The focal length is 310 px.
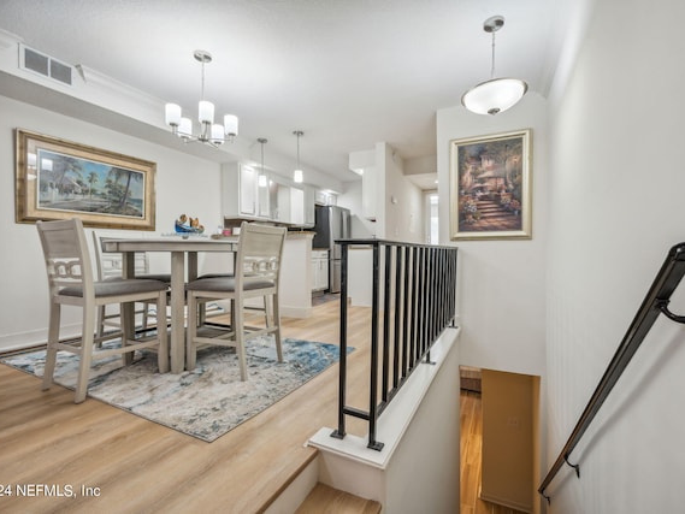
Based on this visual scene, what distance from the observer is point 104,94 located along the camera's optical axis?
112 inches

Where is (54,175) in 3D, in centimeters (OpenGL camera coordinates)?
(-261, 75, -291)

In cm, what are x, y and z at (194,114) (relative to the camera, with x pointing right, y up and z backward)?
(-168, 162, -359)

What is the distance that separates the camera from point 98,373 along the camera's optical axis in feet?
6.36

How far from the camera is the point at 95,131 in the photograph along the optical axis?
320 cm

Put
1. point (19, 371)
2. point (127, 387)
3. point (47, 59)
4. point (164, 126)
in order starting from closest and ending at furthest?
point (127, 387)
point (19, 371)
point (47, 59)
point (164, 126)

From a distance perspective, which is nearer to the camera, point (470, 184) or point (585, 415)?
point (585, 415)

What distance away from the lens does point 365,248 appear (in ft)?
15.7

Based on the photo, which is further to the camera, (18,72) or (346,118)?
(346,118)

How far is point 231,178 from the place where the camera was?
4.46 meters

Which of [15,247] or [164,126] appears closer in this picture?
[15,247]

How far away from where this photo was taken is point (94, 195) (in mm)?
3193

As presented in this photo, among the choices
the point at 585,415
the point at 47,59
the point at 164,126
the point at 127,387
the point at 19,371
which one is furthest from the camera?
the point at 164,126

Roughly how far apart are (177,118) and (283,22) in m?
1.11

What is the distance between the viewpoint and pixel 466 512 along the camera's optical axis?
12.1ft

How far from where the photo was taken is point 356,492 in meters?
1.11

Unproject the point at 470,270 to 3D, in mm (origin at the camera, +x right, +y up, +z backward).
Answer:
(1341, -137, -3195)

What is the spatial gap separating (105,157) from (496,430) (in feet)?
17.9

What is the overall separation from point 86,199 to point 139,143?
2.81 ft

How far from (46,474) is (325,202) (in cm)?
593

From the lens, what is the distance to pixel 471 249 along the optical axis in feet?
10.5

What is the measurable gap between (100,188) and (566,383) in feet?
14.4

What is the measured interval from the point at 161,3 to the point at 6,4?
981 mm
